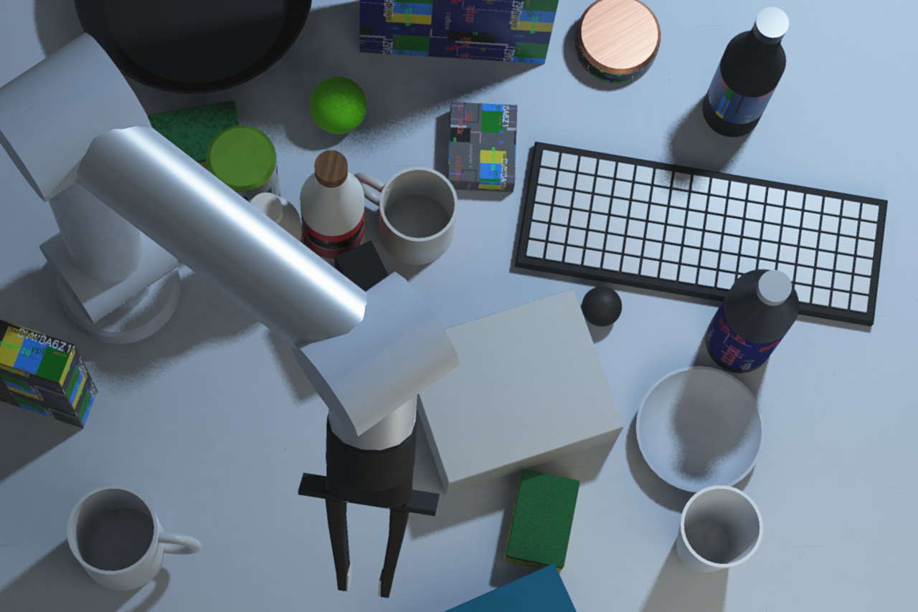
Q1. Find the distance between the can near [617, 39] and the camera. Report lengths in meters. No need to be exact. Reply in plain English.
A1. The can near [617, 39] lies at roughly 2.3m from the camera.

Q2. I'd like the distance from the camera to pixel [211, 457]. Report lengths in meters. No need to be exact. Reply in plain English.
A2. The distance between the lens and pixel [211, 457] is 2.2m.

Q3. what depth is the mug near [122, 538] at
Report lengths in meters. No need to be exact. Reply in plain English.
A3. The mug near [122, 538] appears at a camera distance of 2.1m.

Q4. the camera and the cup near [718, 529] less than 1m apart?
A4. Nope.

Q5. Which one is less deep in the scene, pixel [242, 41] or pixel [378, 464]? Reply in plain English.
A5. Comparing pixel [242, 41] with pixel [378, 464], the nearer to the camera is pixel [378, 464].

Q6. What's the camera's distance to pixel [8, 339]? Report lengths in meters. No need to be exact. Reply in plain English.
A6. The camera sees pixel [8, 339] at a depth of 2.0m.

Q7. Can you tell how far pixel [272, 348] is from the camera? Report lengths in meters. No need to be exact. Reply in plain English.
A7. Along the camera's viewing axis, pixel [272, 348] is 2.2m out.

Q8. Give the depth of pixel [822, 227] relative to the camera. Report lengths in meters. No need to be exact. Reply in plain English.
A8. From where the picture was taken, pixel [822, 227] is about 2.2m away.

